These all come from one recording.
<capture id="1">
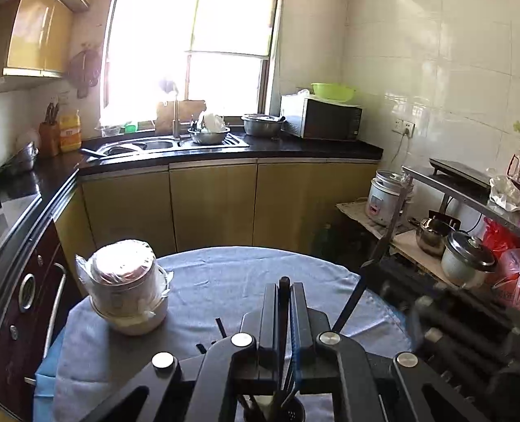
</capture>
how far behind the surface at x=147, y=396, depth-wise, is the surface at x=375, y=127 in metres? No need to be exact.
1.5
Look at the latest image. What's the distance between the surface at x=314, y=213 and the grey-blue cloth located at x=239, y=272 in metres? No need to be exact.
0.9
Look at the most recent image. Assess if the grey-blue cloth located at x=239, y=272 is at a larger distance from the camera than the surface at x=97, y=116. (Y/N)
N
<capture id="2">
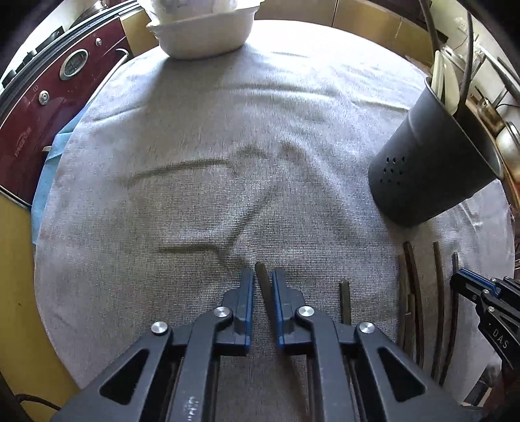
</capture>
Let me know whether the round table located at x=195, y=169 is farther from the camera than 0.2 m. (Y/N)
N
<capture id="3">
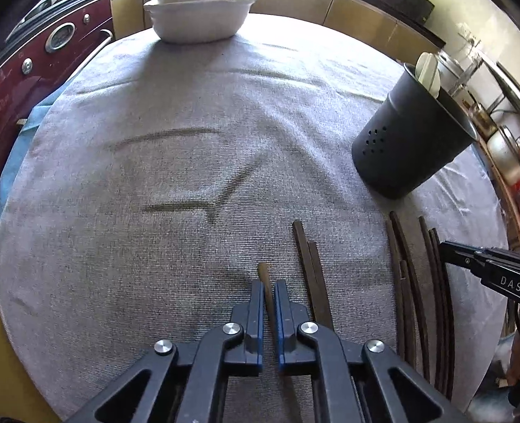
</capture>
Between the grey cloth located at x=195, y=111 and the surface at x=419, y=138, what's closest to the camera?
surface at x=419, y=138
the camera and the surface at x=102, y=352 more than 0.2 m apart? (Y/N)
N
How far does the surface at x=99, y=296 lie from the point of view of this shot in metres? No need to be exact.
0.1
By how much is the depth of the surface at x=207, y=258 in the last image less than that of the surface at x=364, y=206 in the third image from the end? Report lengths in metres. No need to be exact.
1.3
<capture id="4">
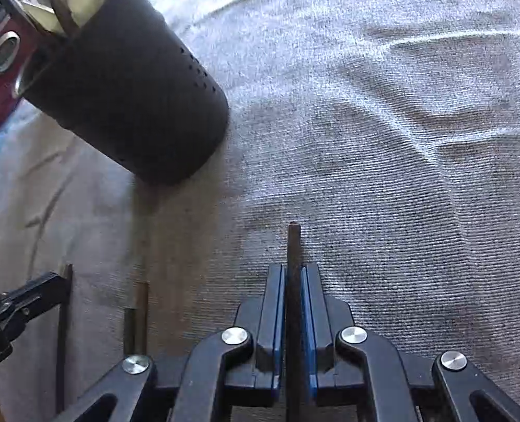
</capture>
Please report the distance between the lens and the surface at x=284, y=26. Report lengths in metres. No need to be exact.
0.2
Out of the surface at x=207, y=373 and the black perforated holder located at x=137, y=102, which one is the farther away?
black perforated holder located at x=137, y=102
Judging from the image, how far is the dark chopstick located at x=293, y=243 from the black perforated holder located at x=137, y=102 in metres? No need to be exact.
0.1
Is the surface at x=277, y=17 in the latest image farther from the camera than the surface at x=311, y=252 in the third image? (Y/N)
Y
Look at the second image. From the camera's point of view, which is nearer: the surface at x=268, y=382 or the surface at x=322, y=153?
surface at x=268, y=382
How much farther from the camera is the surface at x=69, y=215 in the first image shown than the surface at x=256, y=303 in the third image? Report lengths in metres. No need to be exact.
0.7
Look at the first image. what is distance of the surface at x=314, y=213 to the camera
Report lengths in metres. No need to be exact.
1.5
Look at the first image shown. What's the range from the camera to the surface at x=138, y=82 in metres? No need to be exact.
1.3
